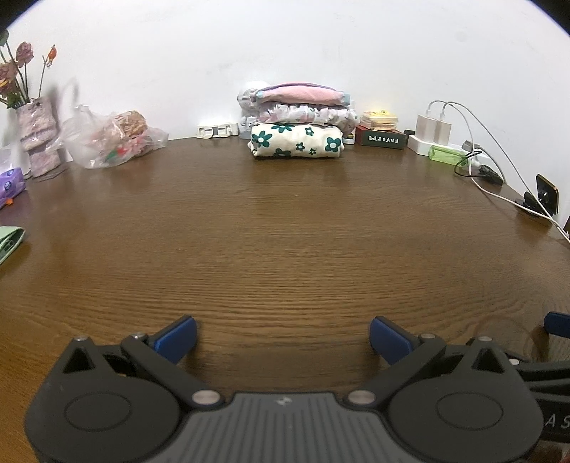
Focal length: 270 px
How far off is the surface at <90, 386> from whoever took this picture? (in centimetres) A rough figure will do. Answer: 5 centimetres
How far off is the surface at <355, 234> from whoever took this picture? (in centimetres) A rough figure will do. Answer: 24 centimetres
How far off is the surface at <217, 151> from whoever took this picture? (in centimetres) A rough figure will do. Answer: 46 centimetres
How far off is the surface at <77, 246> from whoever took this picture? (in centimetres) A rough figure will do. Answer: 22 centimetres
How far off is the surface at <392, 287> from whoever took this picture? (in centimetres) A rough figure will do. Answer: 18 centimetres
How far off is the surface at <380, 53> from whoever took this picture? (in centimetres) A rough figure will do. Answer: 45 centimetres
